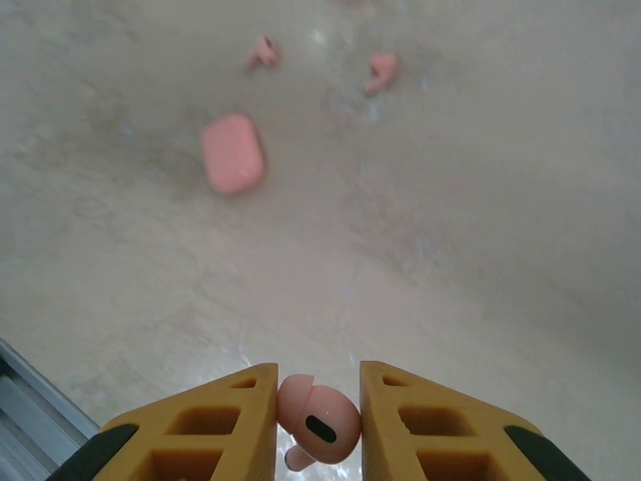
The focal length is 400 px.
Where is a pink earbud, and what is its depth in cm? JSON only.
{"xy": [322, 418], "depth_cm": 8.5}
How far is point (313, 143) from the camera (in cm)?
30.1
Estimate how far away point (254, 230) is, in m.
0.298
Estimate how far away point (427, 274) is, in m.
0.256
